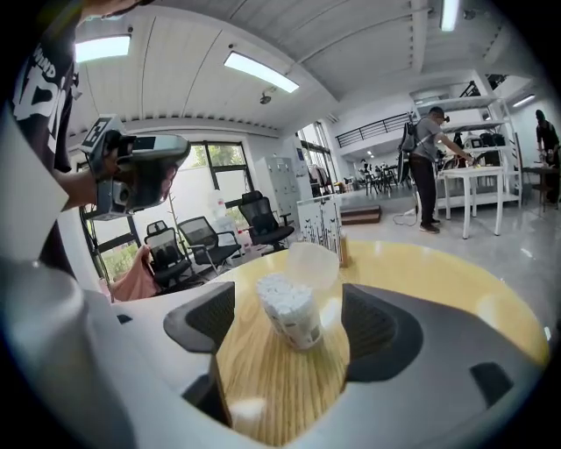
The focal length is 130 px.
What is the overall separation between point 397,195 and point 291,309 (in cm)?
375.1

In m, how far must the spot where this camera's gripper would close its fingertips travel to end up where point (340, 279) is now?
0.159

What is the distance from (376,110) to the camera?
366.4cm

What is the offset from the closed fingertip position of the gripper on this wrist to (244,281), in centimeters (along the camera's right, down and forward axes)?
(-8.6, 9.2, 17.7)

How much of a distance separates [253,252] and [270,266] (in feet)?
6.888

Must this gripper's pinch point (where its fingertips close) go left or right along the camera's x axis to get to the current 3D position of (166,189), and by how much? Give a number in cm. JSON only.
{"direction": "left", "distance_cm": 17.6}

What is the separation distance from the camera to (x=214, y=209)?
2018 millimetres

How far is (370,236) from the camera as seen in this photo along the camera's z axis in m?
1.835

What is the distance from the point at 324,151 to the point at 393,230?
4500mm

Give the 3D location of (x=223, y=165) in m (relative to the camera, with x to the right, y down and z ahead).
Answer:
(-1.408, -1.264, 2.765)

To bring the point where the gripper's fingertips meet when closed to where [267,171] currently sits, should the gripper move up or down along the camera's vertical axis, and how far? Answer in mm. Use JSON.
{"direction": "up", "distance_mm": 1091}

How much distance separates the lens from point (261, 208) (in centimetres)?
209.7

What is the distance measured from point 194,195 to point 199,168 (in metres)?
0.583

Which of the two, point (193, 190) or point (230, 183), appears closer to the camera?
point (193, 190)

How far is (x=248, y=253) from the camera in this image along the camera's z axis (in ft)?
7.551

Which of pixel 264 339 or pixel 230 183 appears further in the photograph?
pixel 230 183

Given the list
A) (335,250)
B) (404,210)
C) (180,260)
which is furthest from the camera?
(404,210)

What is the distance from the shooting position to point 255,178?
308.7 centimetres

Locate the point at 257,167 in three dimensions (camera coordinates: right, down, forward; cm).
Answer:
(-63.8, -122.6, 289.8)

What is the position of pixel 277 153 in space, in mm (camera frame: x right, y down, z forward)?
(-211, -1921, 3542)

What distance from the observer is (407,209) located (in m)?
2.154

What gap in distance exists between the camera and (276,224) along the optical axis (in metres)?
2.113

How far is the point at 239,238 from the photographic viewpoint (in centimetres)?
229.1

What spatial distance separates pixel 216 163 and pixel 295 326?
3259 millimetres

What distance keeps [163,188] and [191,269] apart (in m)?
2.124

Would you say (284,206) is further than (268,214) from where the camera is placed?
Yes

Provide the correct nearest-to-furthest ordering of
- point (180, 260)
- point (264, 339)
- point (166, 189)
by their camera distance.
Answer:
point (264, 339), point (166, 189), point (180, 260)
